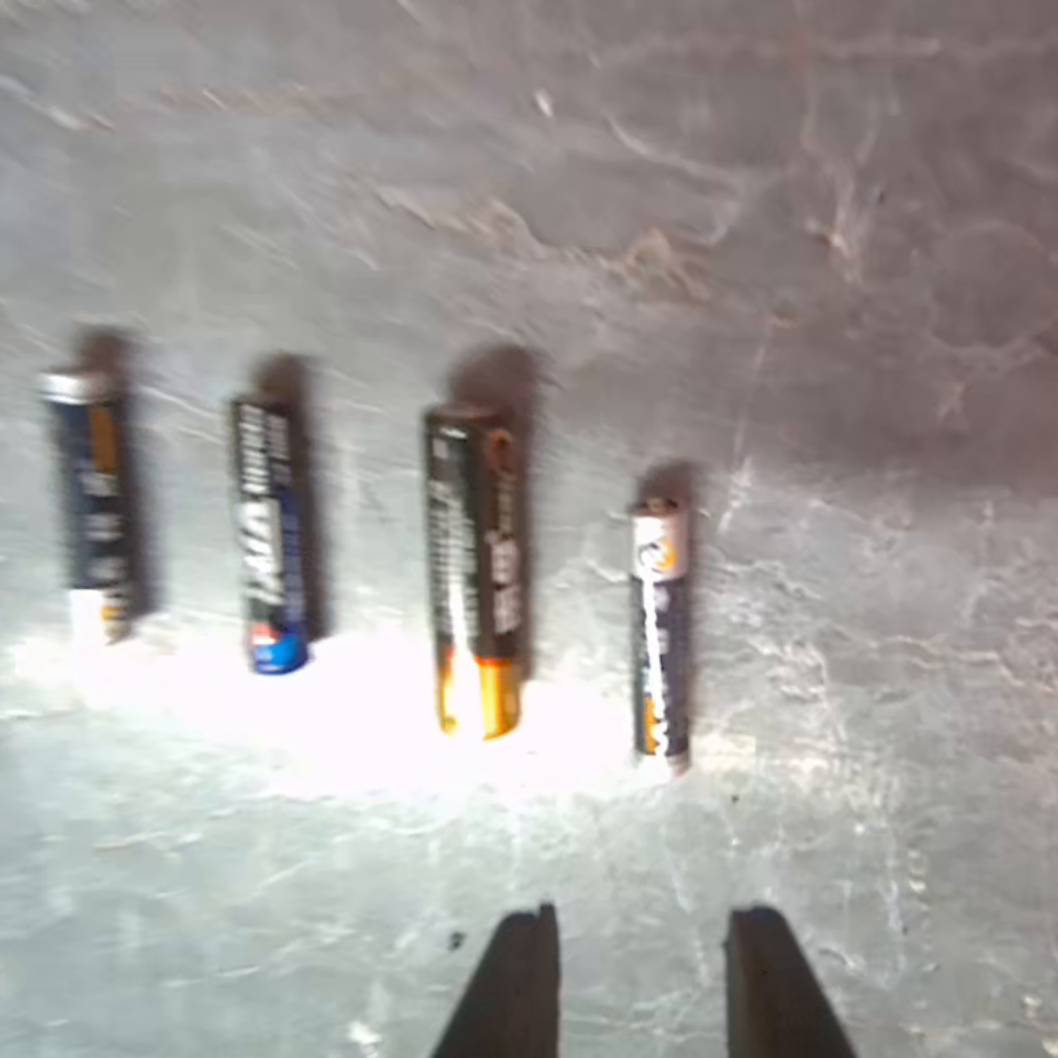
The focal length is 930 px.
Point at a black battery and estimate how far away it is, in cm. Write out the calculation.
Location: (87, 396)
Edge pixels: (80, 364), (115, 642)
Span in pixels = √((115 - 80)² + (642 - 364)²) = 280 px
Real span ≈ 4.2 cm
Depth = focal length × real span / span in pixels = 930 × 4.2 / 280 = 13.9 cm
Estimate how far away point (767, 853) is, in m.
0.163
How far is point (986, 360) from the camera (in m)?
0.143
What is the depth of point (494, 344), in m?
0.146
